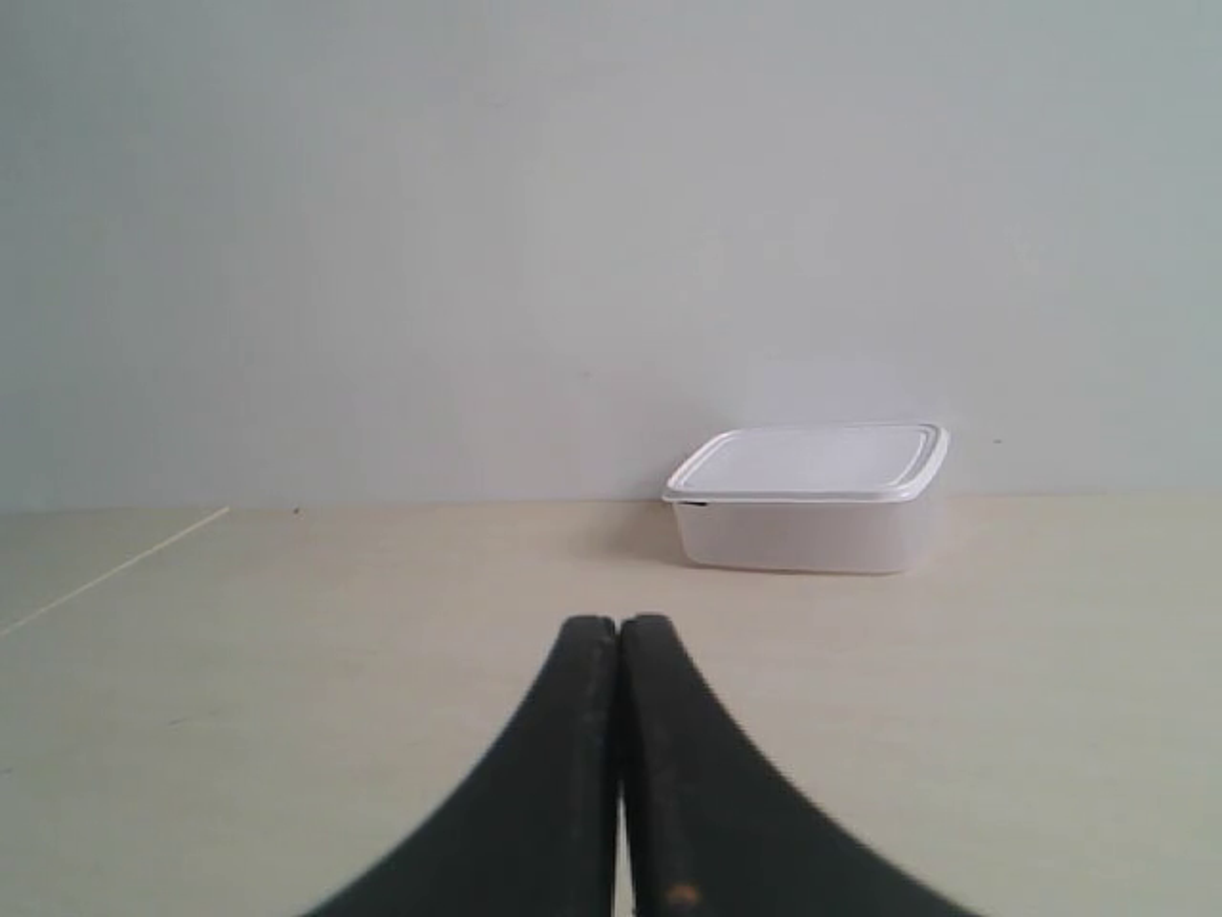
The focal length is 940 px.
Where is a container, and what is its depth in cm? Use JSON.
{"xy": [774, 497], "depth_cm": 64.1}
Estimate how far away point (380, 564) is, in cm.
83.1
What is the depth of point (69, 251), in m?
1.034
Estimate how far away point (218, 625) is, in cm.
78.4
